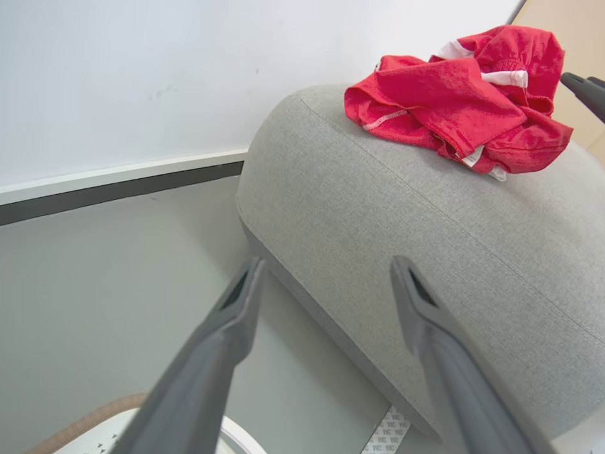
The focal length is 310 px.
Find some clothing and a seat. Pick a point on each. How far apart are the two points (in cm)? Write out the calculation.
Clothing: at (461, 95), depth ≈ 34.8 cm
Seat: at (439, 228), depth ≈ 33.5 cm
Gap in the image plane ≈ 15.6 cm
Depth gap = 34.8 - 33.5 = 1.3 cm
Distance = √(gap in the image plane² + depth gap²) = √(15.6² + 1.3²) = 15.7 cm
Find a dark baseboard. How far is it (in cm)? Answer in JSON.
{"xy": [73, 196], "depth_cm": 52.3}
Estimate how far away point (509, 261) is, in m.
0.316
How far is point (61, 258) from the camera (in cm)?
47.1
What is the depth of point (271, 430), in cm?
42.1
